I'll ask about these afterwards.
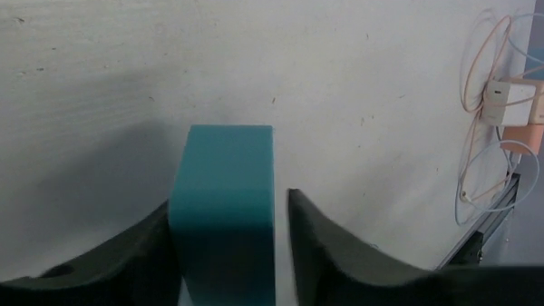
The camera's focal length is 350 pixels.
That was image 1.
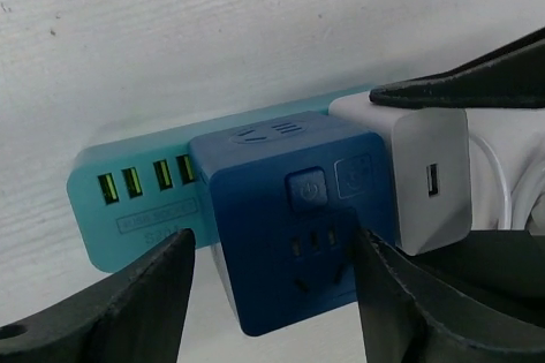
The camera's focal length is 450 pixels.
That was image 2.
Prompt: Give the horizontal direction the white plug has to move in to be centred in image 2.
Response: left

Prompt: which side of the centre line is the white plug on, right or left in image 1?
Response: right

